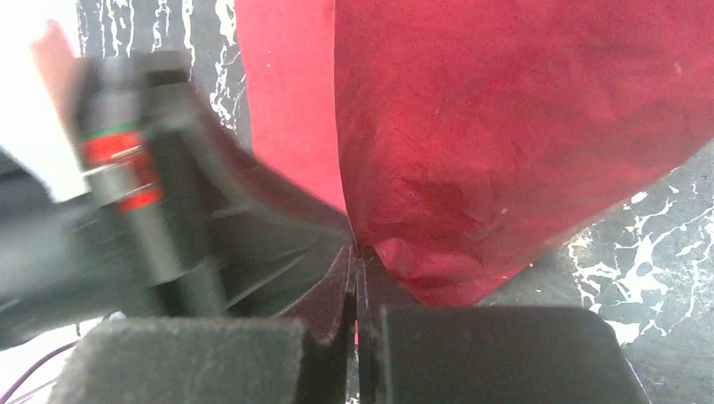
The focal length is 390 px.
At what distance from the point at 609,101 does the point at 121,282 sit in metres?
0.222

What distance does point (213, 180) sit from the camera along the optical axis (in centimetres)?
11.4

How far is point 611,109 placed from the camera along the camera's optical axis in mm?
191

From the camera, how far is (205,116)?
0.340ft

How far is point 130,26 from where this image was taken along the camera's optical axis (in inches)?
15.86

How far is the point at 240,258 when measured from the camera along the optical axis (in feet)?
0.460

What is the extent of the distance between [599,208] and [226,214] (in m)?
0.196

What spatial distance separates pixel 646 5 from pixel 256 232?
199 mm

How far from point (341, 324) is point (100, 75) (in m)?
0.099

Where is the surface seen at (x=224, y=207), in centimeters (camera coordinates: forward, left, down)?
(12.2, 4.2, 0.2)

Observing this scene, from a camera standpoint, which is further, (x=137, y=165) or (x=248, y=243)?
(x=248, y=243)

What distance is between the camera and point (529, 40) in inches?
7.69

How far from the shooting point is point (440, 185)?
214mm

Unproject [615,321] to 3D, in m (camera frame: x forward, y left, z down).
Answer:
(0.221, -0.152, 0.070)

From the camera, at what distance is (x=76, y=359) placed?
32 millimetres

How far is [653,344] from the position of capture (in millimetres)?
213

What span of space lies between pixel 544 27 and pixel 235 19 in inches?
9.54

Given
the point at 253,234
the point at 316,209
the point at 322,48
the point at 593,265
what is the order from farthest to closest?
the point at 322,48
the point at 593,265
the point at 316,209
the point at 253,234

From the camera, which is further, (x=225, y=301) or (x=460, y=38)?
(x=460, y=38)

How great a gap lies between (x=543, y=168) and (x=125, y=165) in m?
0.199

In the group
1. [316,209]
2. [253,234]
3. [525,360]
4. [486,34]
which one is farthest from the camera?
[486,34]

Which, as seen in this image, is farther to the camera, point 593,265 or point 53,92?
point 593,265

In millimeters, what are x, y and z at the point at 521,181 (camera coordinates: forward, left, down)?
(215, -93, -11)
